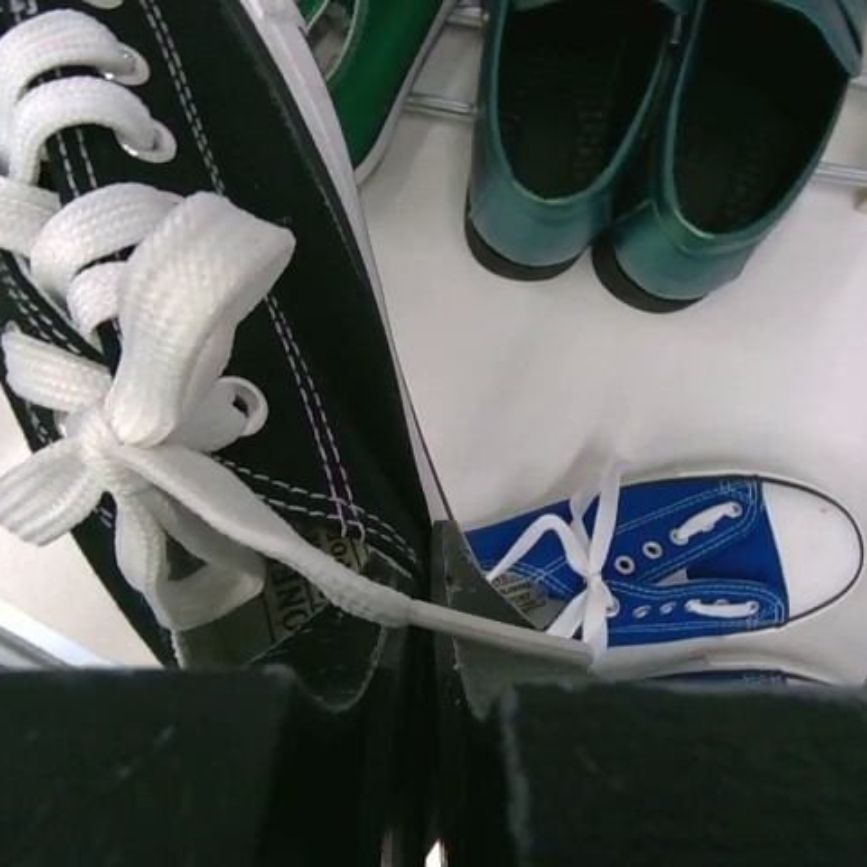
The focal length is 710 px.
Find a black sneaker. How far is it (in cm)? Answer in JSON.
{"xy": [127, 176], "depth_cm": 13.0}
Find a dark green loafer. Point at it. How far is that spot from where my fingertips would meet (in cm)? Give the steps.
Where the fingertips would meet: at (424, 535), depth ≈ 14.9 cm
Dark green loafer: at (741, 134), depth ≈ 37.6 cm
Ahead = object depth - fingertip depth = 37.6 - 14.9 = 22.7 cm
Right of the fingertips ≈ 16.4 cm
Down from the fingertips ≈ -18.3 cm
Total distance = √(ahead² + right² + down²) = √(22.7² + 16.4² + (-18.3)²) = 33.5 cm
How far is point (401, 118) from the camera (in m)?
0.421
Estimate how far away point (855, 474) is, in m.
0.406
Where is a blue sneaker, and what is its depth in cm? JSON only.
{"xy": [620, 568], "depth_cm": 33.7}
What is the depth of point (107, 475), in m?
0.106
